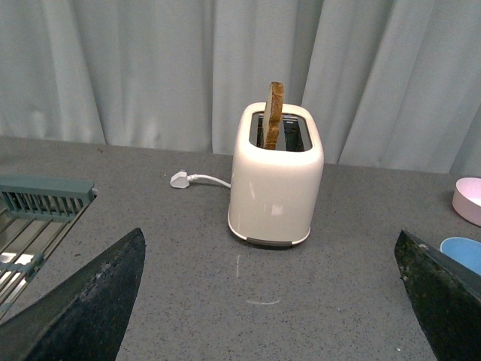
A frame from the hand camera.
### To aim at the blue cups, must I shift up or down in what my camera sees?
(A) down (B) up
A

### Compared with the jaws, is the blue cups on the left or the right?
(A) left (B) right
B

### How far to go forward till I'm level with the blue cups?
(A) 566 millimetres (B) 222 millimetres (C) 355 millimetres
B

